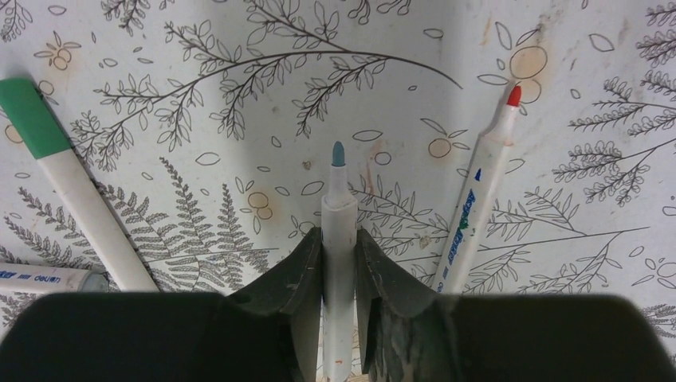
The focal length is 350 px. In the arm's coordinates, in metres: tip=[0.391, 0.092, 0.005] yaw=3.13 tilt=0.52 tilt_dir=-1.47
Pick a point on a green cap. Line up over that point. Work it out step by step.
Green cap: at (31, 118)
Going straight down, the gripper lands at: (339, 237)
Error right in the image ≈ -0.120 m
Error up in the image ≈ 0.053 m
Image right, in the arm's axes = (cos(yaw), sin(yaw)) = (cos(3.13), sin(3.13)) = (-1.000, 0.012)
Image up, in the arm's axes = (-sin(yaw), cos(yaw)) = (-0.012, -1.000)
Move = error right · image right + error up · image up = -0.120 · (-1.000, 0.012) + 0.053 · (-0.012, -1.000) = (0.119, -0.054) m
Target = tip + move = (0.391, 0.092) + (0.119, -0.054) = (0.510, 0.038) m
Length of the move = √(0.119² + (-0.054)²) = 0.131 m
Lined up before moving (within 0.02 m)? 0.131 ≥ 0.02, so no
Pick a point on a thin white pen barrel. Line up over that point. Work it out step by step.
Thin white pen barrel: at (62, 167)
Going straight down, the gripper lands at: (339, 237)
Error right in the image ≈ -0.113 m
Error up in the image ≈ 0.033 m
Image right, in the arm's axes = (cos(yaw), sin(yaw)) = (cos(3.13), sin(3.13)) = (-1.000, 0.012)
Image up, in the arm's axes = (-sin(yaw), cos(yaw)) = (-0.012, -1.000)
Move = error right · image right + error up · image up = -0.113 · (-1.000, 0.012) + 0.033 · (-0.012, -1.000) = (0.113, -0.034) m
Target = tip + move = (0.391, 0.092) + (0.113, -0.034) = (0.504, 0.058) m
Length of the move = √(0.113² + (-0.034)²) = 0.118 m
Lined up before moving (within 0.02 m)? 0.118 ≥ 0.02, so no
